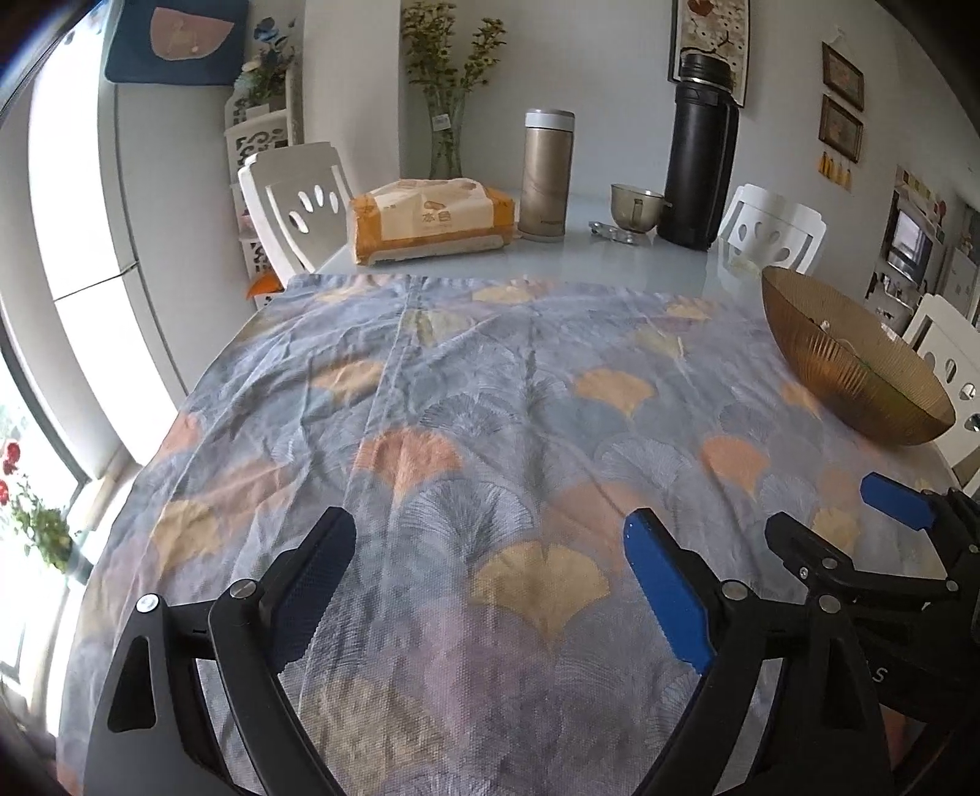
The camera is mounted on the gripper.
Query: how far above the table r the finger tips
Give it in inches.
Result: 1.3 inches
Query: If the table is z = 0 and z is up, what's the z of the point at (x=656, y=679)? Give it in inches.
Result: 0.0 inches
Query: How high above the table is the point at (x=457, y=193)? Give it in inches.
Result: 2.8 inches
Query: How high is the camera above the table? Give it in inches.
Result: 5.7 inches
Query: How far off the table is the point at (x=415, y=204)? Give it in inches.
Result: 2.5 inches
